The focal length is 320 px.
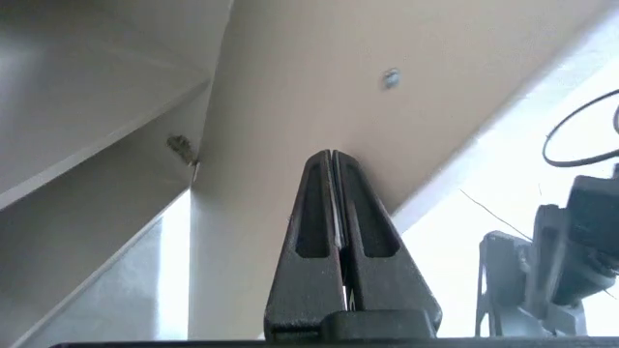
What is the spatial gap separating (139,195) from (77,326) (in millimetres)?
243

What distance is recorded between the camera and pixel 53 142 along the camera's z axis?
1.006ft

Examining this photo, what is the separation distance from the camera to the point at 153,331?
58.0cm

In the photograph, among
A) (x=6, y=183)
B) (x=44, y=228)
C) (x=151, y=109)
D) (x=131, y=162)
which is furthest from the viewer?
(x=131, y=162)

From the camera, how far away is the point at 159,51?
45.7cm

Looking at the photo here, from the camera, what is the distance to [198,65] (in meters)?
0.468

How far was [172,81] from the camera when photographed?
1.414 feet

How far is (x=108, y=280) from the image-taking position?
1.960 ft

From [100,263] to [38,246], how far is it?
0.289 ft

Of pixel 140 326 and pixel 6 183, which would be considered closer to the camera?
pixel 6 183

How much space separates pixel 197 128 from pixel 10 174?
11.23 inches

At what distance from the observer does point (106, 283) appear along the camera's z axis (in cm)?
59.3

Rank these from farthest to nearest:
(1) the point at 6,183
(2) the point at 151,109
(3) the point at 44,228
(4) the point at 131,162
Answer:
(4) the point at 131,162 → (3) the point at 44,228 → (2) the point at 151,109 → (1) the point at 6,183

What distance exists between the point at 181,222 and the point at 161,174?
146 mm

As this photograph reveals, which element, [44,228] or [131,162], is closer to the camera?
[44,228]

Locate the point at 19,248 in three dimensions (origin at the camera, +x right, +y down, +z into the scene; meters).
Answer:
(-0.425, 0.105, 0.458)

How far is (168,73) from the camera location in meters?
0.439

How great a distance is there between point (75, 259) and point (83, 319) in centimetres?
14.1

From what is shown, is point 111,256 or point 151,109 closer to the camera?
point 151,109

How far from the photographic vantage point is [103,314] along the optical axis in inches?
22.10

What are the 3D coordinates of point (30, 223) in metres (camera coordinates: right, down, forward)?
(-0.433, 0.072, 0.484)

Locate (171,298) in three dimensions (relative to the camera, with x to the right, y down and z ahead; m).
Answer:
(-0.276, 0.243, 0.631)

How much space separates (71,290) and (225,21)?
44.5cm
